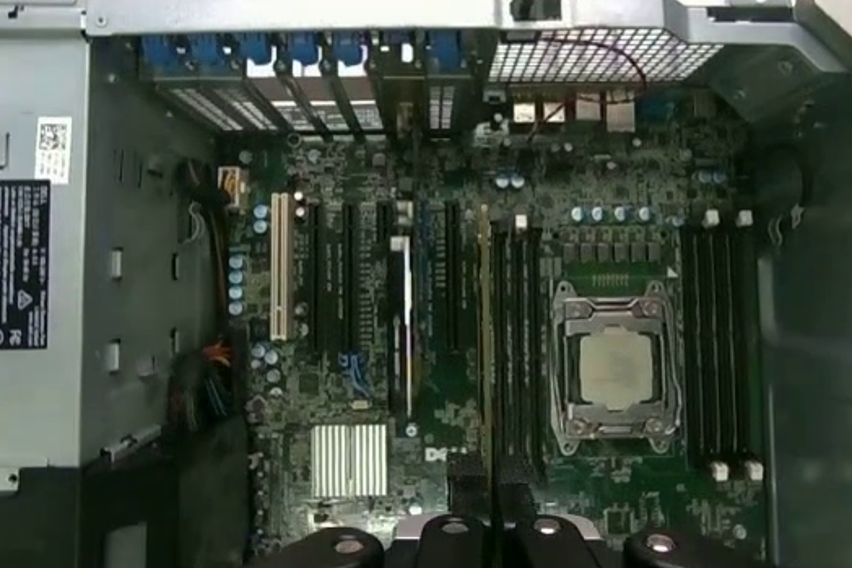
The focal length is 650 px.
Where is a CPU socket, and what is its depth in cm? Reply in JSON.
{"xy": [615, 381], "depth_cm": 38.0}
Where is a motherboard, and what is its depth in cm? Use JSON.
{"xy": [503, 310], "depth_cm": 38.7}
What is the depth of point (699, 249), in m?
0.392
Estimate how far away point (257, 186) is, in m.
0.392
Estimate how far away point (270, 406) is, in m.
0.382
